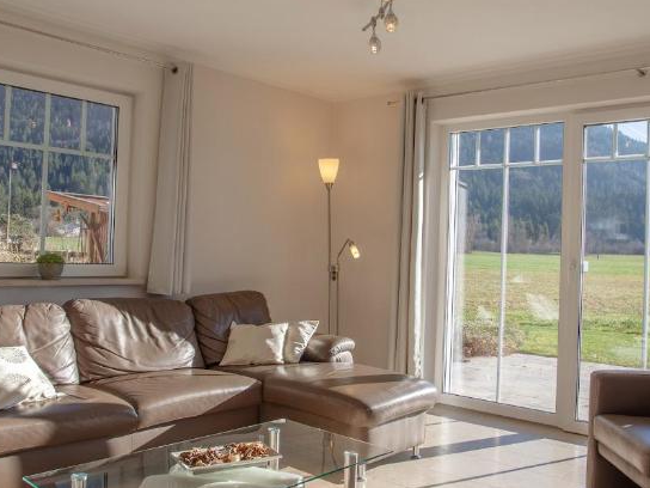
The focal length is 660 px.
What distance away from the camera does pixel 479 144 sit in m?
5.23

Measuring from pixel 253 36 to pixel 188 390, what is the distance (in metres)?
2.30

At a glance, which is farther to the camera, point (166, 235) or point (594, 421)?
point (166, 235)

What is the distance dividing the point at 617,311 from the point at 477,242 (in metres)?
1.18

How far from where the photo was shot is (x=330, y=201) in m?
5.98

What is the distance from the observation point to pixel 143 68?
185 inches

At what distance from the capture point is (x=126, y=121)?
15.4 feet

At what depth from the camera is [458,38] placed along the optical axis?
4.28 meters

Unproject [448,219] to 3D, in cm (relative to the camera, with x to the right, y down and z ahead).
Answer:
(101, -20, 535)

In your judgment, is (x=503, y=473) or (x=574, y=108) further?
(x=574, y=108)

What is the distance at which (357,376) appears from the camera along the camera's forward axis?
4086 millimetres

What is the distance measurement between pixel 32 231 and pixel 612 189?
385cm

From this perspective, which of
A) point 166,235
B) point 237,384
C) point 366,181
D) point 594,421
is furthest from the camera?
point 366,181

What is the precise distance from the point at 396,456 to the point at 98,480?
76.5 inches

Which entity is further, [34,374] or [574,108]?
[574,108]

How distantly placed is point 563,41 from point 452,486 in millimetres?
2837

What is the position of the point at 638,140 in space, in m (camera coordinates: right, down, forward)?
(2.12, -0.70, 4.40)

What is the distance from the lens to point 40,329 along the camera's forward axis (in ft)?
12.4

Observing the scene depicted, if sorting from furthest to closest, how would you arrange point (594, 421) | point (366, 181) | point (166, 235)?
point (366, 181)
point (166, 235)
point (594, 421)

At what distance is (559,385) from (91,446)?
317 centimetres

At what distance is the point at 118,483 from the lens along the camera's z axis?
8.21ft

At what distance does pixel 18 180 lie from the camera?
419 cm

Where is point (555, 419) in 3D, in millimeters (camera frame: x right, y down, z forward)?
(1656, 1257, 4684)
